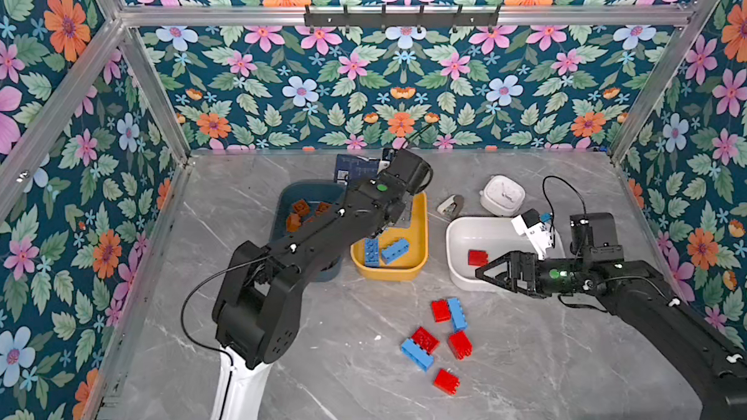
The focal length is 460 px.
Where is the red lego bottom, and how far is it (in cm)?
(444, 380), 85.3 cm
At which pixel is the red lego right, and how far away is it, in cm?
(457, 341), 88.1 cm
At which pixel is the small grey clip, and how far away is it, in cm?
(451, 206), 108.7 cm
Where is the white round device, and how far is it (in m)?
(502, 196), 1.088 m
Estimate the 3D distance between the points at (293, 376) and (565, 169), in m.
0.840
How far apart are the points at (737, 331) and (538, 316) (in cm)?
36.5
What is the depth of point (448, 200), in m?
1.090
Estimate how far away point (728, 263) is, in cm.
89.0
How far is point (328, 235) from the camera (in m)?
0.591
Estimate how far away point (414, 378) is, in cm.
85.9
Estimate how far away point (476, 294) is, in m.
0.964
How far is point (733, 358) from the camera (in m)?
0.465
